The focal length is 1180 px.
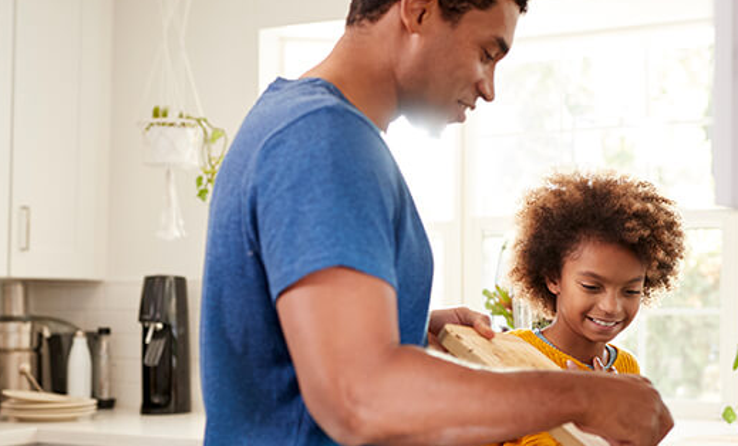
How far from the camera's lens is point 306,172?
1.26 meters

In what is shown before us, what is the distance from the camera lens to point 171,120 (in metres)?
4.27

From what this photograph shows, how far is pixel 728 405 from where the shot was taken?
3.59 meters

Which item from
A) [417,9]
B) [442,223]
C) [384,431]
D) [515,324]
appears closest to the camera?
[384,431]

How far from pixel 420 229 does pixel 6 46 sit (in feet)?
9.58

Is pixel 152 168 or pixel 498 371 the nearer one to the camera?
pixel 498 371

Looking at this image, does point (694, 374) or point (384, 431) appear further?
point (694, 374)

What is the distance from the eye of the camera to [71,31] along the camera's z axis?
427 centimetres

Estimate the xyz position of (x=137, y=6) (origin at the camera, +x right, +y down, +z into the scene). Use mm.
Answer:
(-837, -785, 4400)

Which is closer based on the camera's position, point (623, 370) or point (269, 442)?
point (269, 442)

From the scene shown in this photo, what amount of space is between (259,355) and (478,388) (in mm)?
303

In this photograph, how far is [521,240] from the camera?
7.99 feet

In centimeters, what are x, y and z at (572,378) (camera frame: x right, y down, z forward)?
(22, 17, 125)

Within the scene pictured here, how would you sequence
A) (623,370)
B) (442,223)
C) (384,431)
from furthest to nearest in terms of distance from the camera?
(442,223) → (623,370) → (384,431)

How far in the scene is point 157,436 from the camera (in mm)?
3404

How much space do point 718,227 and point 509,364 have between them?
92.5 inches

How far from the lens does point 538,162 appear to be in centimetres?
401

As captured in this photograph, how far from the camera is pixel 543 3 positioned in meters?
3.65

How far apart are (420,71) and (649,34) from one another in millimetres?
2535

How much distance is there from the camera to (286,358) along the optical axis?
138cm

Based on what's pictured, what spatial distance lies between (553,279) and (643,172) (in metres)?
1.60

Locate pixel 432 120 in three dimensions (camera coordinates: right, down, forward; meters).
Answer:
(0.09, -0.14, 1.57)

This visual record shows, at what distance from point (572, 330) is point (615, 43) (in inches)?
76.8
